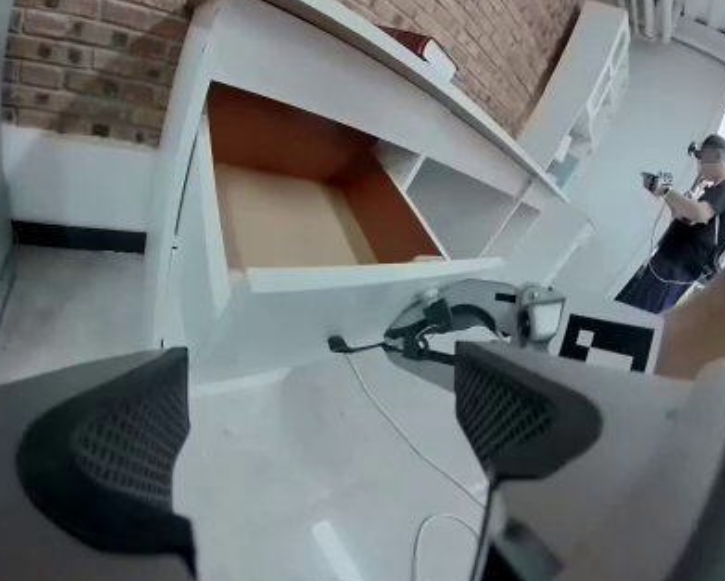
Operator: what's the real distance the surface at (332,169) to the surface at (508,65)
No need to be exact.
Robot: 134cm.
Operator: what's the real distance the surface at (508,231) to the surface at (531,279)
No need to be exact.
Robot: 65cm.
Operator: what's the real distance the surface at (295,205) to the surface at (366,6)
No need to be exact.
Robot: 72cm.
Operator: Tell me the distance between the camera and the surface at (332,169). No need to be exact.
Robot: 43cm.
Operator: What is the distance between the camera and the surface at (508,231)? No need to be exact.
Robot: 106cm.
